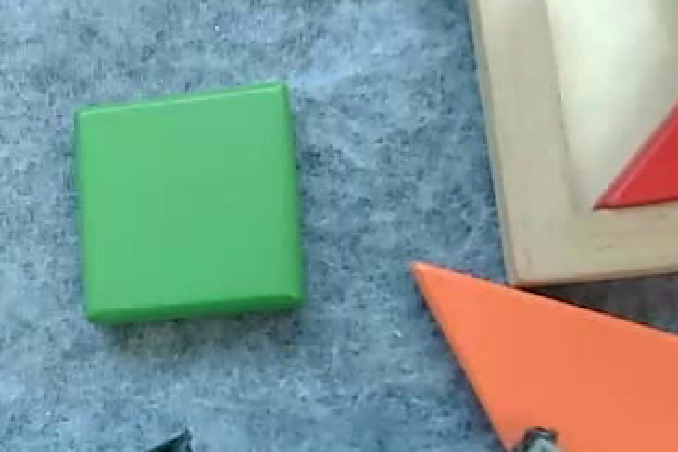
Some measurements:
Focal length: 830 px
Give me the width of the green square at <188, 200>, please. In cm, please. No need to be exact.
about 3 centimeters
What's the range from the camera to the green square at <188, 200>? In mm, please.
about 129 millimeters
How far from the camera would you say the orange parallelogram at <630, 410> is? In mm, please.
about 117 millimeters
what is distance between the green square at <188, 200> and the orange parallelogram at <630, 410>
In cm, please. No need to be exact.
about 7 centimeters
